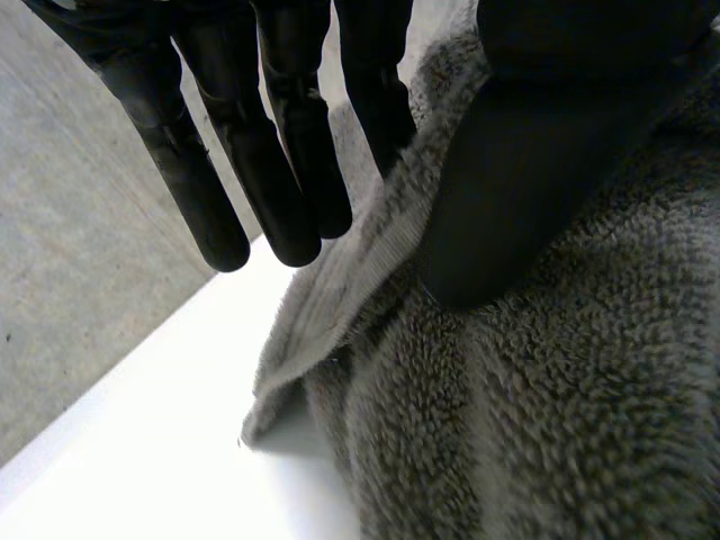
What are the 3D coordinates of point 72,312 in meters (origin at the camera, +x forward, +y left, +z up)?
(0.506, 0.333, -0.044)

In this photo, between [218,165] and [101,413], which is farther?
[218,165]

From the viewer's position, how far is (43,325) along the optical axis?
0.490 meters

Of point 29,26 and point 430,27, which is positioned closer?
point 29,26

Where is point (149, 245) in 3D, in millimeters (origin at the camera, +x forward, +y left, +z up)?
(553, 267, 35)

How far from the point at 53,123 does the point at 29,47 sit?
3.25 inches

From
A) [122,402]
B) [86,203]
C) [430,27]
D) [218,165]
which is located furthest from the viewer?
[430,27]

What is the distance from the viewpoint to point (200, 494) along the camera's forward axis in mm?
298

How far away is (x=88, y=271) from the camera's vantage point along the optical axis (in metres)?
0.515

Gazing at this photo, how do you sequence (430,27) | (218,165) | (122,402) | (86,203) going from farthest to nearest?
(430,27) → (218,165) → (86,203) → (122,402)

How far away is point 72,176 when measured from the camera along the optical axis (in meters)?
0.508

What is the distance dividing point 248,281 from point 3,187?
0.911ft

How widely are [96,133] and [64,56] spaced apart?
0.089 meters

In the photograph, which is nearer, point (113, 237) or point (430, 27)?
point (113, 237)

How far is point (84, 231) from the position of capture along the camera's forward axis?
514 millimetres

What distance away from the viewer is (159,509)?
304 millimetres

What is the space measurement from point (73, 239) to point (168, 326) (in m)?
0.147

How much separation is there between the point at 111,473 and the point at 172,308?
0.241 m

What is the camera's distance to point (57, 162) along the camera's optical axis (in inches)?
19.68

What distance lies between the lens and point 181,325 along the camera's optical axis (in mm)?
514

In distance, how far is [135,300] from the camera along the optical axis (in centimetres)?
54.3

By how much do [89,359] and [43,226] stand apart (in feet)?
0.524

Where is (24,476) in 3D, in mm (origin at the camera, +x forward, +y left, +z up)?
(422, 324, -195)
